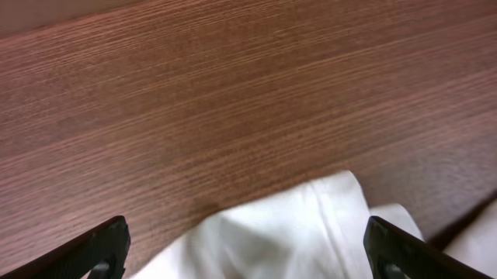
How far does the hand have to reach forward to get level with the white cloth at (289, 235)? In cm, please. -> approx. 3.0 cm
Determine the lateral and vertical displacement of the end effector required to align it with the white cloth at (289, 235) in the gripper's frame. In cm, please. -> 2.3 cm right and 3.6 cm down
